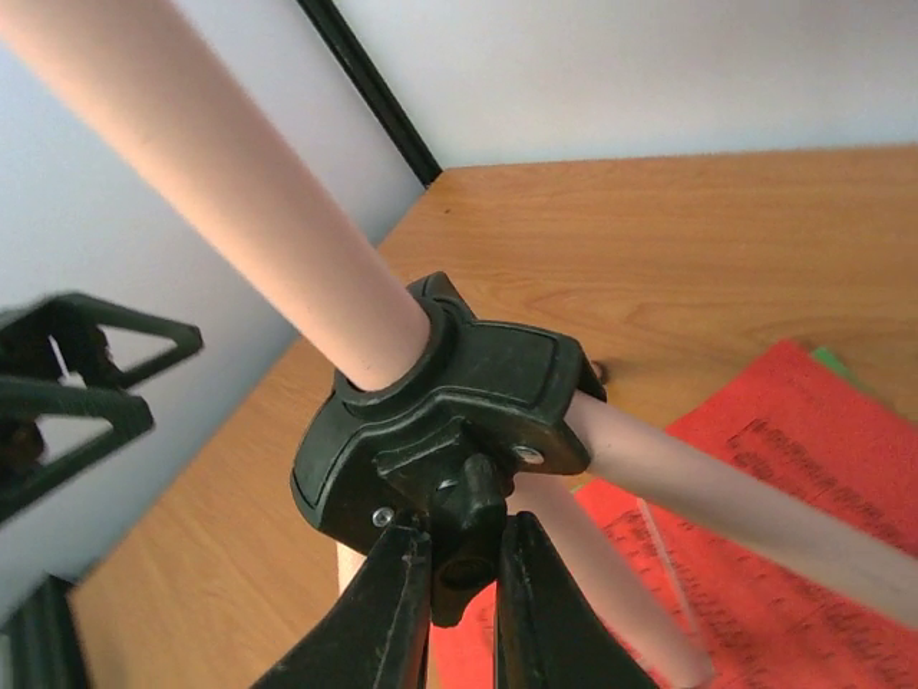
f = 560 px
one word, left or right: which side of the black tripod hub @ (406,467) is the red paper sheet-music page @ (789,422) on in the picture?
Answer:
right
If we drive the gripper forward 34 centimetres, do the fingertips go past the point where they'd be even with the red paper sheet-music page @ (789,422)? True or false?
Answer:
true
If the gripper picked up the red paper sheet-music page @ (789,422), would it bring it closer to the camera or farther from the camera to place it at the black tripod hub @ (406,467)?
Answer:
closer
